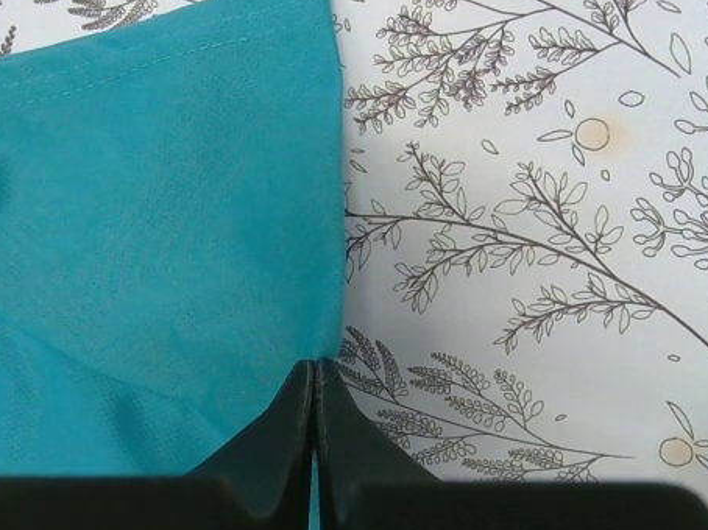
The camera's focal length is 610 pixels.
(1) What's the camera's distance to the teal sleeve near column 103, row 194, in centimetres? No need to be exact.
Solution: 18 centimetres, roughly.
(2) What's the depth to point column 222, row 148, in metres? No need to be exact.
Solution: About 0.18 metres from the camera.
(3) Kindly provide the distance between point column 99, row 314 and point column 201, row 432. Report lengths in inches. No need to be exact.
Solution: roughly 2 inches
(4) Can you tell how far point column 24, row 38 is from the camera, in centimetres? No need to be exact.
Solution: It's about 19 centimetres away.
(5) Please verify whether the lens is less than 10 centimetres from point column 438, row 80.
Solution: No.
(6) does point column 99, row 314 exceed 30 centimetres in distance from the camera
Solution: No.
